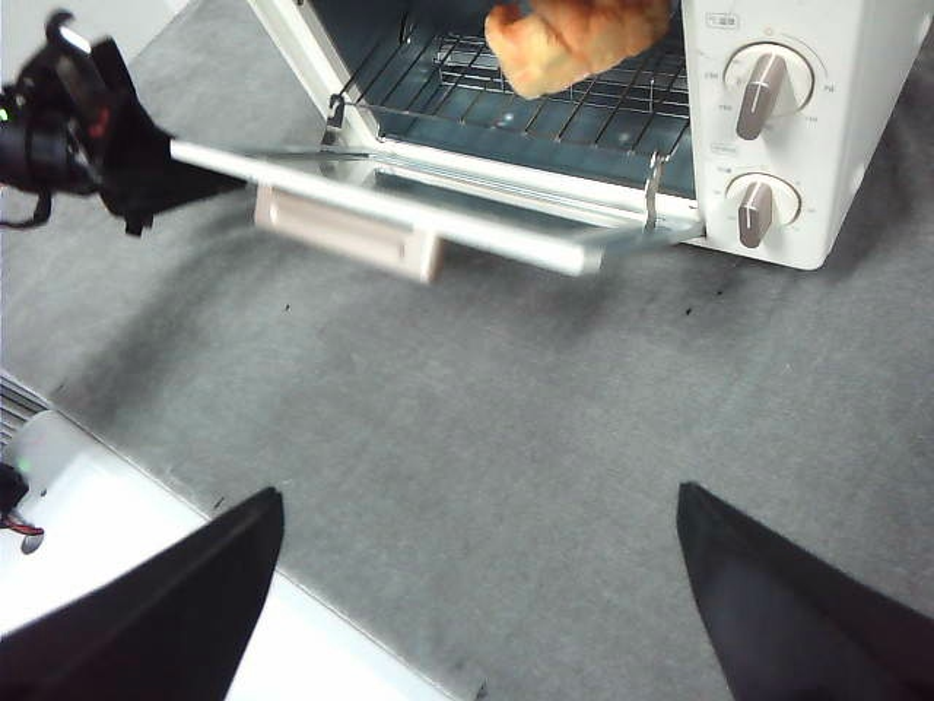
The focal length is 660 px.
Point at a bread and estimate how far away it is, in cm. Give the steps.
Position in the image: (577, 35)
Edge pixels: (492, 49), (645, 49)
Size in the image = 645 - 492 = 153 px
Real size ≈ 7.5 cm
Depth = focal length * real size / size in the image = 660 * 7.5 / 153 = 32.4 cm
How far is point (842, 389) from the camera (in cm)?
35.5
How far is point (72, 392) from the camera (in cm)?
54.8
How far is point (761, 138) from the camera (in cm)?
30.5
